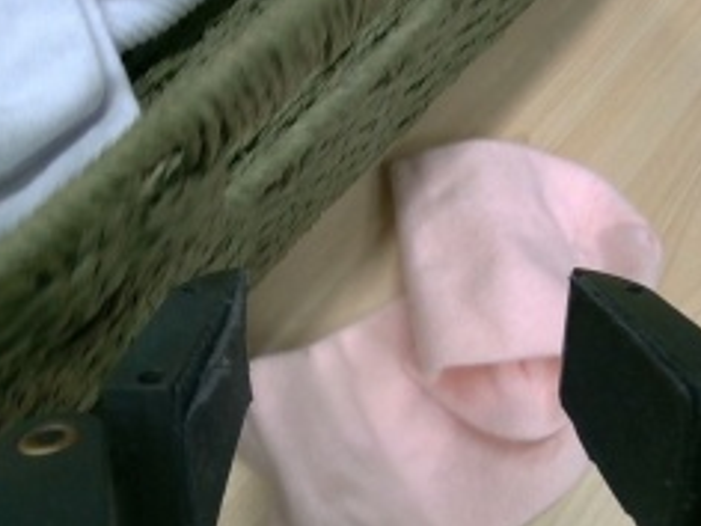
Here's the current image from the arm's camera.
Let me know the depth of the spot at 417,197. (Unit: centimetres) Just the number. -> 21.4
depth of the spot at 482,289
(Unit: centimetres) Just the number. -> 19.0
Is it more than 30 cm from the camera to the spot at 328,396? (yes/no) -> no
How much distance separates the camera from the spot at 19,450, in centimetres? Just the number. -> 6.5
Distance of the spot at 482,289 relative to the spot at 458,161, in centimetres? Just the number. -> 4.9
